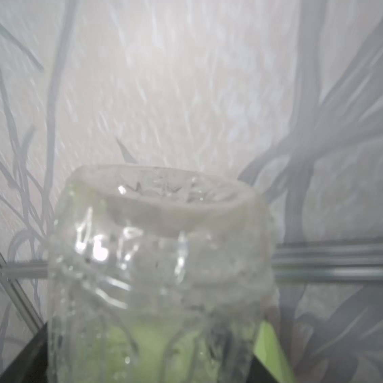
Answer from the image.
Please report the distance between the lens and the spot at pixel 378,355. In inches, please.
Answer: About 14.8 inches
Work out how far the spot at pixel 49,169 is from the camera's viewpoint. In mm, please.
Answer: About 403 millimetres
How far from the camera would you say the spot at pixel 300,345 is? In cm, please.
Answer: About 40.6 centimetres
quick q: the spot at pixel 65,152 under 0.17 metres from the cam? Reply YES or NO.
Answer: NO
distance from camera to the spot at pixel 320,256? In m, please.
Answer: About 0.318 metres
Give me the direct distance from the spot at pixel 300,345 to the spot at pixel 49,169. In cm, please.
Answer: About 51.7 centimetres
